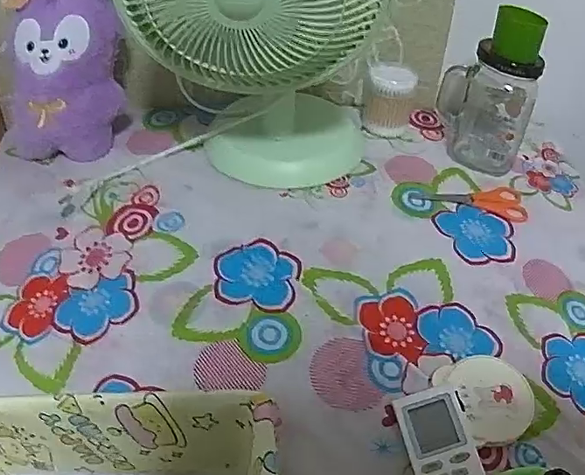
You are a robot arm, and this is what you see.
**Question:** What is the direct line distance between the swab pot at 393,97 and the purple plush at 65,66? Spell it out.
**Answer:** thirty-five centimetres

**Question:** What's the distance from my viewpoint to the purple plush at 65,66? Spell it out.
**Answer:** fifty centimetres

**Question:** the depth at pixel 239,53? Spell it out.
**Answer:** forty centimetres

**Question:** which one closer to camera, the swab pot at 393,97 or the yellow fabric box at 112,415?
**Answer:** the yellow fabric box

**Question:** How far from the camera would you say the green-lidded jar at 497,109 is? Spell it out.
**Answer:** fifty-two centimetres

